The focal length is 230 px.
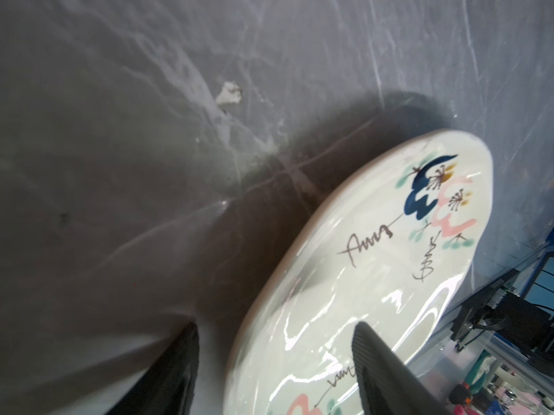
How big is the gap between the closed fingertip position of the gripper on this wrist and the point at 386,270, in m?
0.076

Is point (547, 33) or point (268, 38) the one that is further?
point (547, 33)

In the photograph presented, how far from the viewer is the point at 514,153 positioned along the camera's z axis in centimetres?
20.5

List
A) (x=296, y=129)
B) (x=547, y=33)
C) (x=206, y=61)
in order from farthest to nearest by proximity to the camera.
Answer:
(x=547, y=33), (x=296, y=129), (x=206, y=61)

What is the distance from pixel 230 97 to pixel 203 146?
0.016 metres

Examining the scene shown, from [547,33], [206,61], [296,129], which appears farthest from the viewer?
[547,33]

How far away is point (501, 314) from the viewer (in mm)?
356

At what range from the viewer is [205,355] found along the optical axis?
0.104 metres

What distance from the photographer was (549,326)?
1.072ft

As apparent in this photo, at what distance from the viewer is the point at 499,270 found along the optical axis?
1.197 ft

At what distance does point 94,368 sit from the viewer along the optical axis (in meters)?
0.080

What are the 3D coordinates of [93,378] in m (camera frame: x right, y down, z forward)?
(-0.063, 0.055, 0.081)

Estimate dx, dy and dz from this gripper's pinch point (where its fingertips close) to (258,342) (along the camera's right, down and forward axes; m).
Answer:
(-0.008, -0.001, -0.006)

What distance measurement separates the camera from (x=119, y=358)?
83 mm

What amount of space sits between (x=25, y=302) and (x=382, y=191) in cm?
12.2

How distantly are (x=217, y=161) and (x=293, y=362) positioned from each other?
0.331 feet

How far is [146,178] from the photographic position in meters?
0.066

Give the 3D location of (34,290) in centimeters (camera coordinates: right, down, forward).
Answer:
(-6.5, 2.1, 6.2)

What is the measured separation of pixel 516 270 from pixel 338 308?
0.500 m

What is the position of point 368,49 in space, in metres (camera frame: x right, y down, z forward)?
(0.034, -0.056, 0.086)

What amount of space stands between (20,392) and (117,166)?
0.072m

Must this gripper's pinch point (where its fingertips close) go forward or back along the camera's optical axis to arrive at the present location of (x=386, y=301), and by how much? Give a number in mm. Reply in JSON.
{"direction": "forward", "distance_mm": 52}

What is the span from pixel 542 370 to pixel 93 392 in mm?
516

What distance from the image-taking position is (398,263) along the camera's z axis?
0.139m

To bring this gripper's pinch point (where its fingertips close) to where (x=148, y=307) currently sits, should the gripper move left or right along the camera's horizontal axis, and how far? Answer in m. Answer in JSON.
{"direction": "left", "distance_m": 0.045}

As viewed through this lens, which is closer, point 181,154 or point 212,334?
point 181,154

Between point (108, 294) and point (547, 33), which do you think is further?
point (547, 33)
